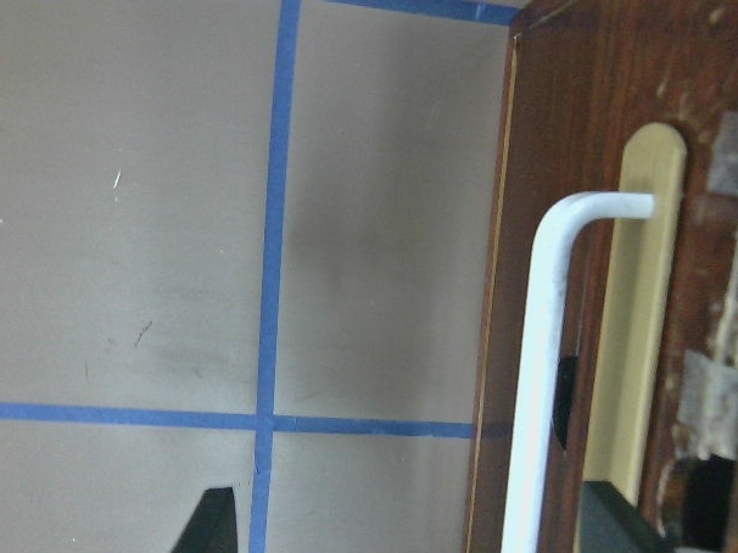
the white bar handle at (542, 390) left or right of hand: Right.
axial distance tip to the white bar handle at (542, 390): 1.0 in.
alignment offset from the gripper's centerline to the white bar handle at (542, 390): 1.8 in to the right; 0.9 in up.
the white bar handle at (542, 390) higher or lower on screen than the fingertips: Higher.
